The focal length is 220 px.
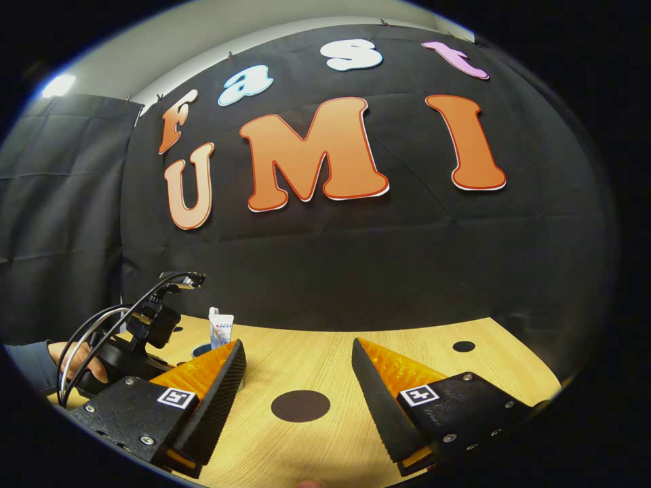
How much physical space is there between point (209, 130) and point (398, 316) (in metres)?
0.87

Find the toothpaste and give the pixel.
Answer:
(220,330)

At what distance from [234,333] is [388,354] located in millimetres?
579

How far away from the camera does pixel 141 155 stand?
25.89 inches

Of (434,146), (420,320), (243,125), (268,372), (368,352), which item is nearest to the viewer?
(368,352)

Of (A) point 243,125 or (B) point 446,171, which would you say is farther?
(A) point 243,125

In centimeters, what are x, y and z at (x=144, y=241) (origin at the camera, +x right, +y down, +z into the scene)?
(-74.7, -2.1, 67.6)

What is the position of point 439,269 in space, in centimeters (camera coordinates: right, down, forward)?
(26.5, 6.3, 45.1)

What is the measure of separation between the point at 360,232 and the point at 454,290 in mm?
283

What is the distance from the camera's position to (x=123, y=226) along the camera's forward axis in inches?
25.77

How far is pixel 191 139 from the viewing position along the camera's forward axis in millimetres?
608

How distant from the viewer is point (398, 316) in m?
0.50

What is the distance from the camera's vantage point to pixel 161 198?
0.67 m

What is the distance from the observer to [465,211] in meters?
0.41

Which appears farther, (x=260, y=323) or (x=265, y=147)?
(x=260, y=323)

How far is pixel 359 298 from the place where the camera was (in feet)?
1.69

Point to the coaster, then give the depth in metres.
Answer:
(300, 406), 0.242 metres

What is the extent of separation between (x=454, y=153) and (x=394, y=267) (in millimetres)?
339

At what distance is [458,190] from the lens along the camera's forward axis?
409 mm
